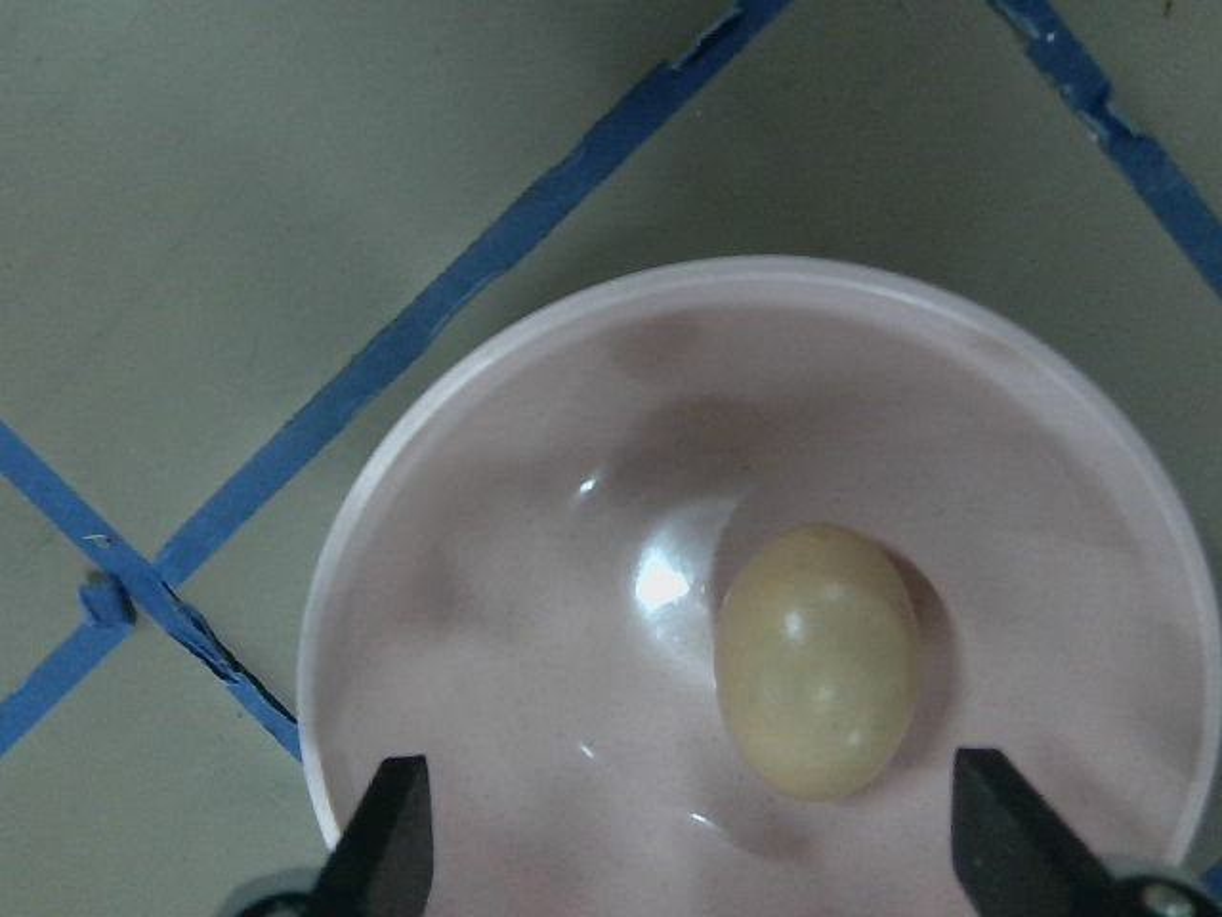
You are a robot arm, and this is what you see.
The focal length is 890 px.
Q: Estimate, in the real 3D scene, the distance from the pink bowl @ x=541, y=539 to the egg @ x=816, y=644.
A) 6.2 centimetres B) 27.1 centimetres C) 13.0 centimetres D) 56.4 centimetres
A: A
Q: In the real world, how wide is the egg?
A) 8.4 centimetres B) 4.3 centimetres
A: B
